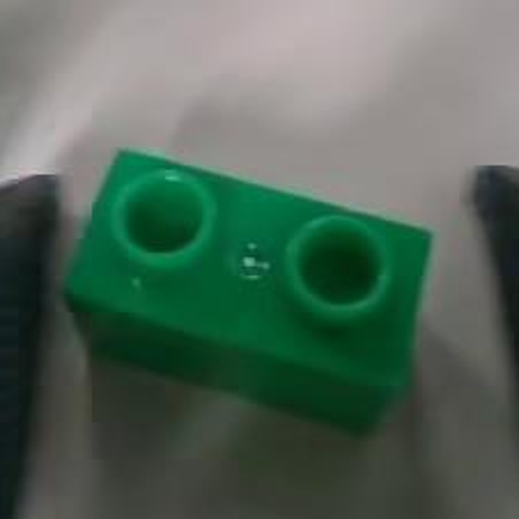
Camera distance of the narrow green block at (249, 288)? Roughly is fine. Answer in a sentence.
The depth of the narrow green block at (249, 288) is 9 centimeters.
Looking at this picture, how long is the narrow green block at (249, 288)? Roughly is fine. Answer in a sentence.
The object referred to as the narrow green block at (249, 288) is roughly 3 centimeters long.
